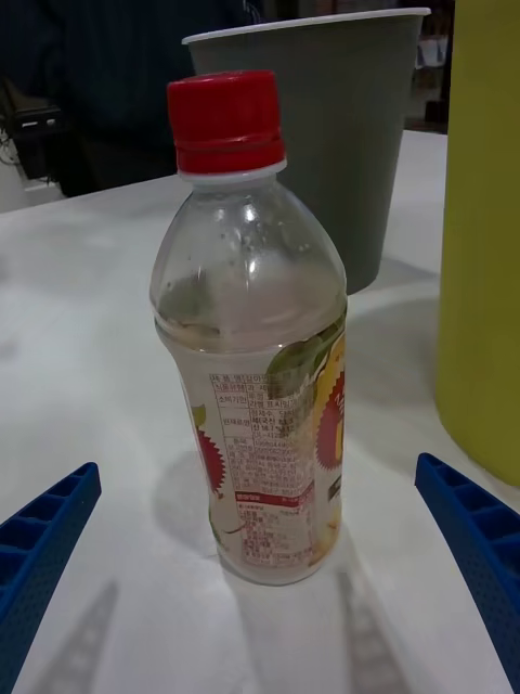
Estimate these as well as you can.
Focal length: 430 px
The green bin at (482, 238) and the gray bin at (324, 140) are 19.4 cm apart.
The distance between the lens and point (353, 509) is 24.1 cm.
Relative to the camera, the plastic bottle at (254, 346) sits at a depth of 12.8 cm.
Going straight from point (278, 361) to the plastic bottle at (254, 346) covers 0.9 cm.
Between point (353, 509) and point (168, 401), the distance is 16.0 cm.
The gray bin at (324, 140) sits 34.3 cm from the camera.
